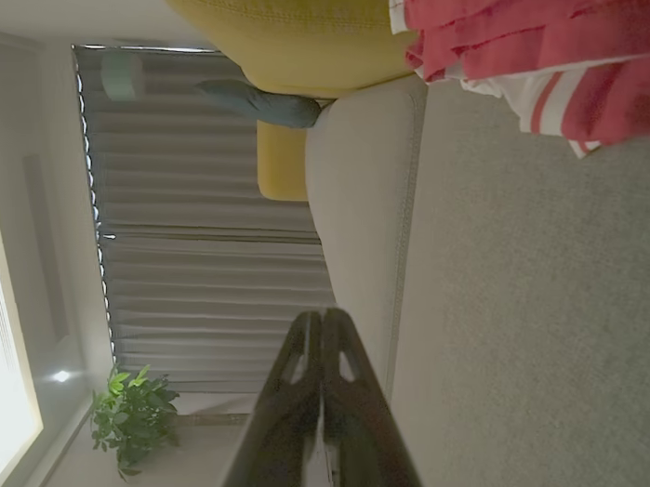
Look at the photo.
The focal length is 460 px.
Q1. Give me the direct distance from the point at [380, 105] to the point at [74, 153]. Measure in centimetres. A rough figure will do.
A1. Approximately 361 cm.

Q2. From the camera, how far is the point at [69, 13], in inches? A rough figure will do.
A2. Looks like 87 in.

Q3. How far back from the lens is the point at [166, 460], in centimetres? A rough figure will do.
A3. The depth is 337 cm.

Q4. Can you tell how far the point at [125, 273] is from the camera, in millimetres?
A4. Around 3982 mm.

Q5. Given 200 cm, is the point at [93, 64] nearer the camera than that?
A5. No.

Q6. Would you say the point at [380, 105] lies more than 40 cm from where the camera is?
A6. Yes.

